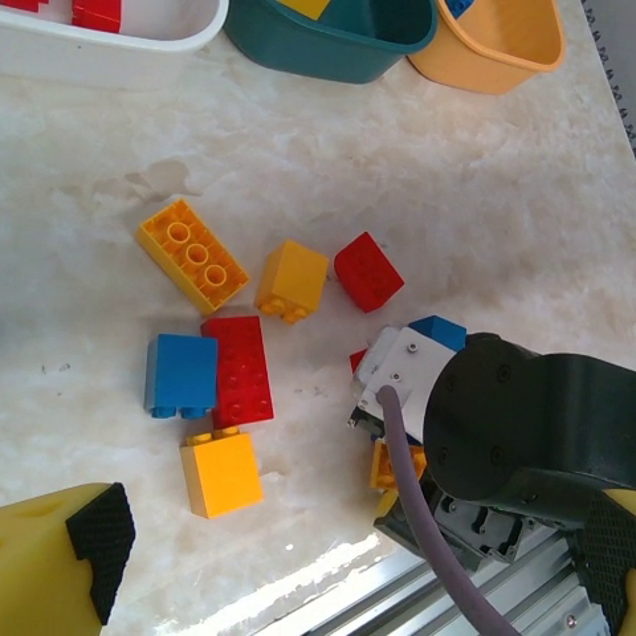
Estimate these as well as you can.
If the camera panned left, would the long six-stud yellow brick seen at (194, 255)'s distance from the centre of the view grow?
no
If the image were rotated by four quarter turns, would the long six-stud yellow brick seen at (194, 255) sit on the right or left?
left
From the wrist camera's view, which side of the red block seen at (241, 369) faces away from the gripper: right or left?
left
